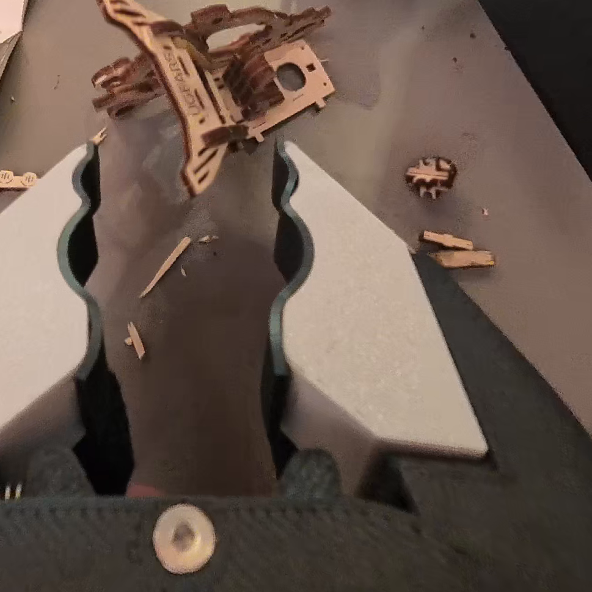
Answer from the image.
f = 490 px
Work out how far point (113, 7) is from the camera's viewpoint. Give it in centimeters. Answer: 10.9 centimeters
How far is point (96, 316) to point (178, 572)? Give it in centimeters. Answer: 3.9 centimeters
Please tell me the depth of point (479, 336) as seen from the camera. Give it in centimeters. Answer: 8.6 centimeters
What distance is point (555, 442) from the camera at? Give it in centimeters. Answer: 7.5 centimeters
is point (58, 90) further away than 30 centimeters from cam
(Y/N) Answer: N
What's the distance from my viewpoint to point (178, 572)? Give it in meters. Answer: 0.053 meters
